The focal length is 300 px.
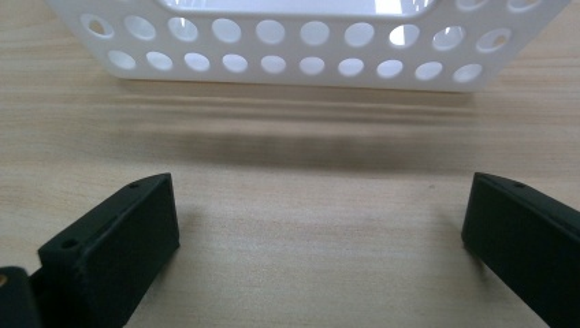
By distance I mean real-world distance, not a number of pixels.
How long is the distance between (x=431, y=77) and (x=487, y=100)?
3.2 centimetres

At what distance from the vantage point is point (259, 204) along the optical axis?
102mm

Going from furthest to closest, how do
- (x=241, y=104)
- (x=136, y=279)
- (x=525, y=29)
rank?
(x=241, y=104) > (x=525, y=29) > (x=136, y=279)

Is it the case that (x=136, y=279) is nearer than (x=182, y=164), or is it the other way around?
(x=136, y=279)

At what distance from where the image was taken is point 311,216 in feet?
0.33

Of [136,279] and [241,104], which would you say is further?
[241,104]

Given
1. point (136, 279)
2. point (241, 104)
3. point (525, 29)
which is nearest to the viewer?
point (136, 279)

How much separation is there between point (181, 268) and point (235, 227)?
0.068 feet

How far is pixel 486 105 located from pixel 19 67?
7.86 inches

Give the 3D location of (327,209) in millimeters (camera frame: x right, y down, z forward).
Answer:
(13, 15, 101)

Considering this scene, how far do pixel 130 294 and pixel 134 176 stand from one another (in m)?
0.05

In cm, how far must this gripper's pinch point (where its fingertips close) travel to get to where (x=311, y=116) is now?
2.7

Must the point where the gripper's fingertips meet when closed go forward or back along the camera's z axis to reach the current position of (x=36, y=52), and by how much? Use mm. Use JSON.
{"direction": "forward", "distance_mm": 20}

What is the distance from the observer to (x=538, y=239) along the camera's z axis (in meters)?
0.06

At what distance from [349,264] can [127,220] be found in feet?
0.21

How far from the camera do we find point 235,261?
0.306 ft

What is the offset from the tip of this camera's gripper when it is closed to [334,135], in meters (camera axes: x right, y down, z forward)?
(0.007, -0.018, 0.000)

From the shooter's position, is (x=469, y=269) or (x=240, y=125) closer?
(x=469, y=269)

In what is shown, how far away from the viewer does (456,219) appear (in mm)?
99

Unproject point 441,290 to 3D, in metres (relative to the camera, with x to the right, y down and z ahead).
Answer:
(0.046, 0.038, 0.089)

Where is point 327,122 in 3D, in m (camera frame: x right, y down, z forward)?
(0.015, -0.016, 0.116)

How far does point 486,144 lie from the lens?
112mm

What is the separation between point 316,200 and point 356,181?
0.02 metres

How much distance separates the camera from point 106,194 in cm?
10.3

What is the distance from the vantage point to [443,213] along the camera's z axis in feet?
0.33

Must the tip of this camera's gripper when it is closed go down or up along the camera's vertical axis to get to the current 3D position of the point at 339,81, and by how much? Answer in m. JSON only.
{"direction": "up", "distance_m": 0.040}

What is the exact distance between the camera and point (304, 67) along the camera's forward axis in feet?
0.36
